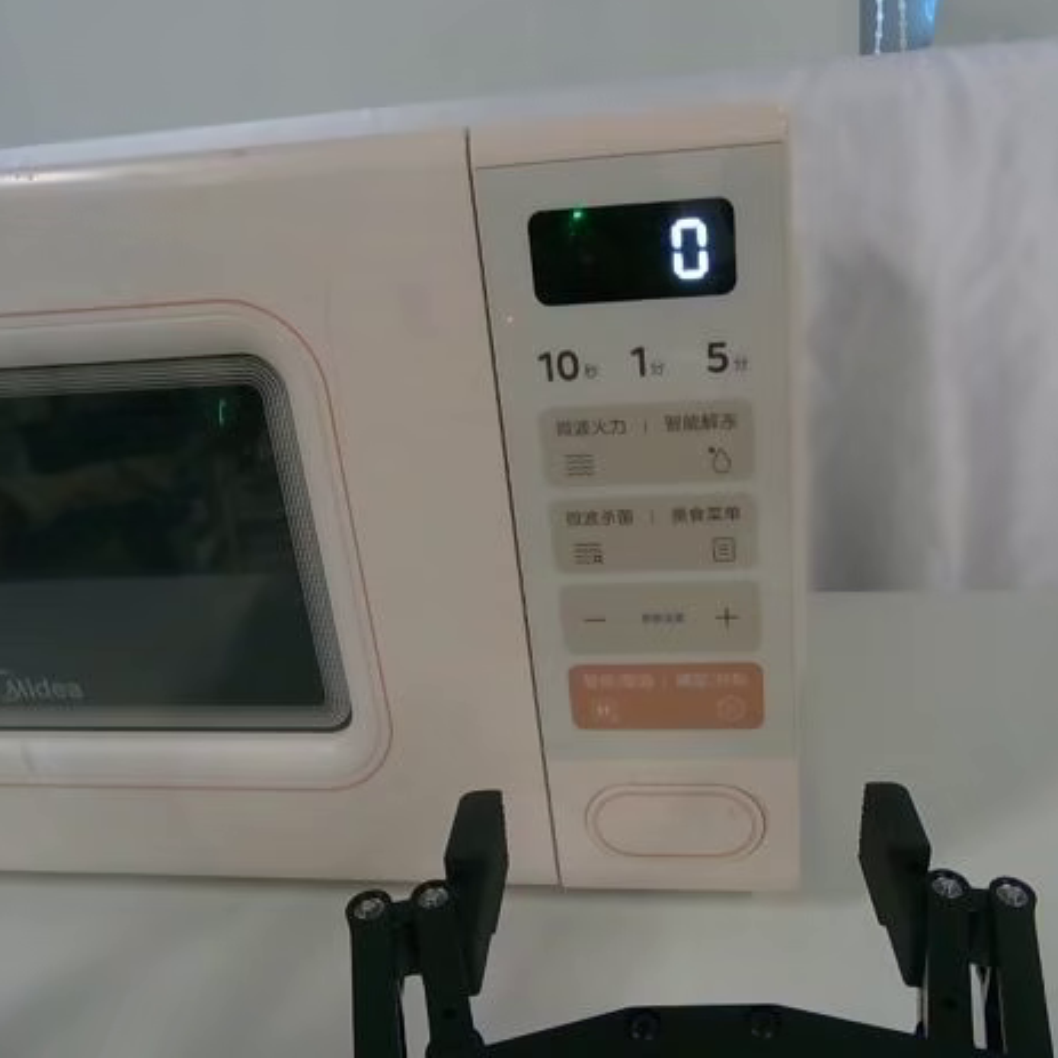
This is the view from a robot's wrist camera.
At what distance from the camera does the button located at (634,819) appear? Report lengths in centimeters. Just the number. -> 28.9
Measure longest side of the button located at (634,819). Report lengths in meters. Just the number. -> 0.056
